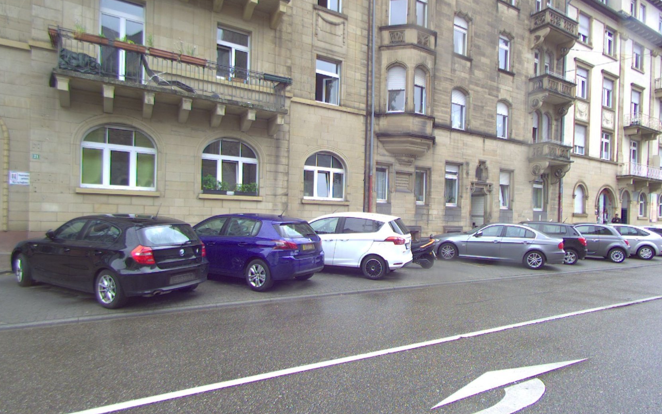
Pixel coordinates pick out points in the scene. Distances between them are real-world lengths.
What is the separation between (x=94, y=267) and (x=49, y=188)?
602 cm

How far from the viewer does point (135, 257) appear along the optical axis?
20.3 ft

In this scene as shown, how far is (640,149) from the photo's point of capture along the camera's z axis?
3054cm

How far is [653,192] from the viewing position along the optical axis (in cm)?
3165

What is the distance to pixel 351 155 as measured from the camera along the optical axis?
53.8ft

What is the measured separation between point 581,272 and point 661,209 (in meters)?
29.0

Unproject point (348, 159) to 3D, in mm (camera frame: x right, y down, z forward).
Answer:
(739, -1904, 16315)

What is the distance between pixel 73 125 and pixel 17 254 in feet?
16.0

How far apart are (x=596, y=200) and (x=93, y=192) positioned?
30.6m

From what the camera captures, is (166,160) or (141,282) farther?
(166,160)

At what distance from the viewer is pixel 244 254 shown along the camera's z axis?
7.96 meters

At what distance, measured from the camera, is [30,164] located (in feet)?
35.1

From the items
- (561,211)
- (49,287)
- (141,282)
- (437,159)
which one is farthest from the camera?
(561,211)

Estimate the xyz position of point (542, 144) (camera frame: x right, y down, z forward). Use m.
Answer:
(11.93, -3.41, 21.84)

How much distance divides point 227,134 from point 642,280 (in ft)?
42.6

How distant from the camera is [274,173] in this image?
14.2 metres

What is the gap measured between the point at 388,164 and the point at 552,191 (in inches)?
510

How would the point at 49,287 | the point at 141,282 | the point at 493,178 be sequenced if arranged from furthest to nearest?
the point at 493,178 → the point at 49,287 → the point at 141,282

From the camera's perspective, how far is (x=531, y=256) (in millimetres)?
12726

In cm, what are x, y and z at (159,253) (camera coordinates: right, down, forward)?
(-280, 73, 646)

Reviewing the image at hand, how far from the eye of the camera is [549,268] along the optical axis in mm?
12529

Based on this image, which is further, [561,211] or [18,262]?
[561,211]
